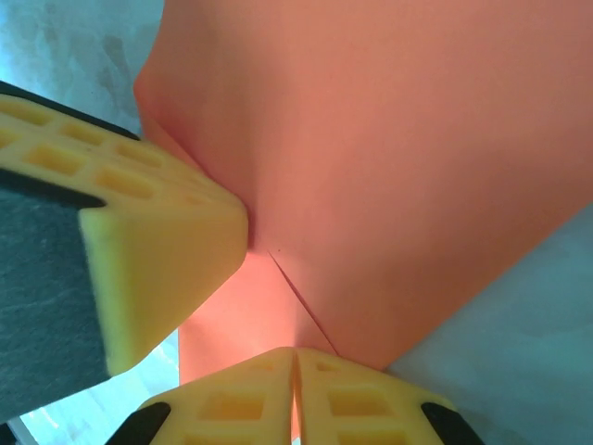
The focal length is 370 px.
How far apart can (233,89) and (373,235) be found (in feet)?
0.154

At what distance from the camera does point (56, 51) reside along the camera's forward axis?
0.408ft

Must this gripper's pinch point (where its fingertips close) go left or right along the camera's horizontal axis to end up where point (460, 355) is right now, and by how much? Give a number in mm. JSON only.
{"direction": "right", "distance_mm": 31}

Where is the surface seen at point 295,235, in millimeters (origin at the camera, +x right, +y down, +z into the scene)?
(0, 2, 85)

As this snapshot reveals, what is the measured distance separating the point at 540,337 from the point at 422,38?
54 mm

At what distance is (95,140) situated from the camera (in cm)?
8.0

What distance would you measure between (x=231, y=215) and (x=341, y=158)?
1.08 inches

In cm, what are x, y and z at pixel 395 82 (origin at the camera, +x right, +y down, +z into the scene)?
(1.7, -2.6, 6.4)

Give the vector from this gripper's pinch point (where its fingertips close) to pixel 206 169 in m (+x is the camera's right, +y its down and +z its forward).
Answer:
(-0.025, -0.050, 0.003)

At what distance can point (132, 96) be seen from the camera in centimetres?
10.7

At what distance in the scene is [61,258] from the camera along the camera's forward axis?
52 mm

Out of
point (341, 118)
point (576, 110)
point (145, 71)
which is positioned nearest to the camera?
point (576, 110)

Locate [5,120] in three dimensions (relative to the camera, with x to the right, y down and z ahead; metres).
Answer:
(-0.055, -0.020, 0.068)

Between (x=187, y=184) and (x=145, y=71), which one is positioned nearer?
(x=187, y=184)

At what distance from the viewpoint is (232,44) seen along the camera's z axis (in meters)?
0.082

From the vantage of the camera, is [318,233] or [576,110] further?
[318,233]

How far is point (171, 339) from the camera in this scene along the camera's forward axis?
0.416 ft

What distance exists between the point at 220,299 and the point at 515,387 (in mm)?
75

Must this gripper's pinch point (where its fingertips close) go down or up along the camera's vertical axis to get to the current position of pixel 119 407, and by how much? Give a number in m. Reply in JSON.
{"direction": "down", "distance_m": 0.048}

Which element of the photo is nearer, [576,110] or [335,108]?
[576,110]

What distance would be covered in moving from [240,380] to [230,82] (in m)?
0.066

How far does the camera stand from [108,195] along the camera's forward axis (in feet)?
0.194

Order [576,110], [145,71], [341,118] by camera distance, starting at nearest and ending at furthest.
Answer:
1. [576,110]
2. [341,118]
3. [145,71]

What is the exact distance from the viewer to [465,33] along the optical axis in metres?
0.057

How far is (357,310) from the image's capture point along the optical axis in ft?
0.263

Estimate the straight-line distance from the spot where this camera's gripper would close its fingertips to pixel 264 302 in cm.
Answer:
1.8
